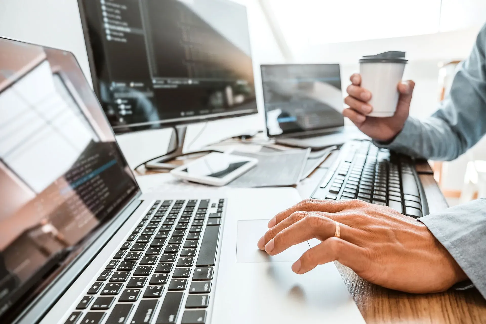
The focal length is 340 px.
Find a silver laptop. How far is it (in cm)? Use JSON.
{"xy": [304, 105], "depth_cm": 103.7}
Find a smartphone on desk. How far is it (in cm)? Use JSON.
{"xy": [215, 169], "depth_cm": 69.1}
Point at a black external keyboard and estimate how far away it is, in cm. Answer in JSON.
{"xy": [374, 179], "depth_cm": 59.5}
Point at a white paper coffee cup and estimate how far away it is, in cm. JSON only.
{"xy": [383, 80], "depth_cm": 60.1}
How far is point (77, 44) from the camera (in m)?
0.708
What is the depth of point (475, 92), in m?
0.835
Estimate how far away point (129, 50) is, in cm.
67.2
